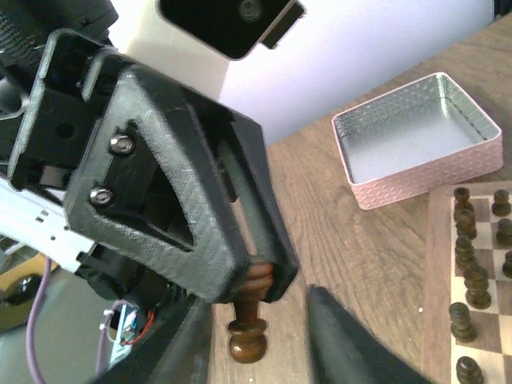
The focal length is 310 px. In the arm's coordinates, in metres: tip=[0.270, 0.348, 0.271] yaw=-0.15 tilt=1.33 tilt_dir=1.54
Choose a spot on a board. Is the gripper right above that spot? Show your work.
Board: pixel (491, 348)
Going straight down, the gripper lands at: (259, 304)
Gap right in the image ≈ 0.091 m
Gap up in the image ≈ 0.056 m, ignoring height (the point only appears below the landing spot because of the viewpoint)
Image right, in the arm's axes = (cos(yaw), sin(yaw)) = (cos(-0.15), sin(-0.15)) = (0.989, -0.149)
Image up, in the arm's axes = (-sin(yaw), cos(yaw)) = (0.149, 0.989)
Move = gap right * image right + gap up * image up = 0.091 * (0.989, -0.149) + 0.056 * (0.149, 0.989) = (0.098, 0.042) m
New position = tip + move = (0.270, 0.348) + (0.098, 0.042) = (0.368, 0.390) m
Length of the move = sqrt(0.098^2 + 0.042^2) = 0.107 m
Lined up (within 0.02 m)? 0.107 >= 0.02, so no
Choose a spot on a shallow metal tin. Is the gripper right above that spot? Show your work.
Shallow metal tin: pixel (420, 138)
Going straight down, the gripper lands at: (259, 304)
Gap right in the image ≈ 0.147 m
Gap up in the image ≈ 0.347 m
Image right, in the arm's axes = (cos(yaw), sin(yaw)) = (cos(-0.15), sin(-0.15)) = (0.989, -0.149)
Image up, in the arm's axes = (-sin(yaw), cos(yaw)) = (0.149, 0.989)
Move = gap right * image right + gap up * image up = 0.147 * (0.989, -0.149) + 0.347 * (0.149, 0.989) = (0.197, 0.321) m
New position = tip + move = (0.270, 0.348) + (0.197, 0.321) = (0.467, 0.669) m
Length of the move = sqrt(0.197^2 + 0.321^2) = 0.377 m
Lined up (within 0.02 m)? 0.377 >= 0.02, so no
